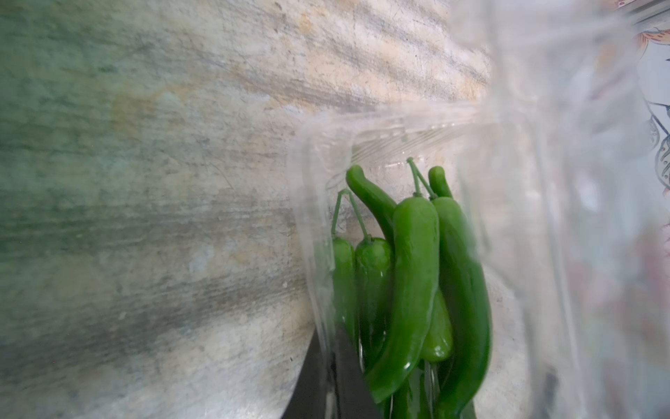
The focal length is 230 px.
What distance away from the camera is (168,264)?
0.103 metres

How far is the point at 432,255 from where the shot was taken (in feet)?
0.297

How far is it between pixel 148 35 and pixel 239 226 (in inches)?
3.53

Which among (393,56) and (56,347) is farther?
(393,56)

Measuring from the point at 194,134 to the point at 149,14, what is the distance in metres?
0.052

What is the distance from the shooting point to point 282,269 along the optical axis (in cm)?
13.2

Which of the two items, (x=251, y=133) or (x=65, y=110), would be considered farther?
(x=251, y=133)

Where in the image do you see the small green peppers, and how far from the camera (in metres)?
(412,290), 0.085 metres

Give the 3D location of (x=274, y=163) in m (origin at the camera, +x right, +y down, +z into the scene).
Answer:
(-0.033, -0.022, 0.134)

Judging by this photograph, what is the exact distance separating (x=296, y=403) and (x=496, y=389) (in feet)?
1.028

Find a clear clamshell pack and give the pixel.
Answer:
(326, 152)

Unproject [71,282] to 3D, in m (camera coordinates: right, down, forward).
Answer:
(-0.096, 0.027, 0.086)

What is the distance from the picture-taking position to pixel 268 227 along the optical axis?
129 mm

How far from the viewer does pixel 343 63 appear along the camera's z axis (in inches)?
6.60

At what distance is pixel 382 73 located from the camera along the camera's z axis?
0.191 m

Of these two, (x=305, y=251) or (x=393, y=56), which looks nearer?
(x=305, y=251)

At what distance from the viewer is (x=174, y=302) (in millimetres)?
103

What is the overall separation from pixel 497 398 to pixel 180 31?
0.408 metres

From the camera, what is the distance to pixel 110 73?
96 mm
